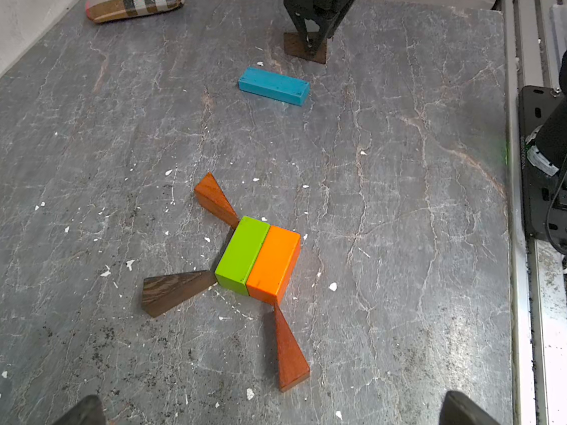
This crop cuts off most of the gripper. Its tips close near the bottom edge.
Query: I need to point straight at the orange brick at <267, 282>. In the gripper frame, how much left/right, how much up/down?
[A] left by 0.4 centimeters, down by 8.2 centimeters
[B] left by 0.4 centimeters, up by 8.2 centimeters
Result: A
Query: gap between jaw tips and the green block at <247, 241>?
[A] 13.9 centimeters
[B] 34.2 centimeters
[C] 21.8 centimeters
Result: C
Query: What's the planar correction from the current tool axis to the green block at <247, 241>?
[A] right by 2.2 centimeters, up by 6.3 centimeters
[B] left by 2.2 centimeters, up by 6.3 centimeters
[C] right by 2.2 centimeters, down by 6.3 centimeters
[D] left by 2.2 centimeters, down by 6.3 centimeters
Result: D
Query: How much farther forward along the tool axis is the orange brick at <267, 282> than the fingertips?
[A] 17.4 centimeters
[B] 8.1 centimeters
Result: A
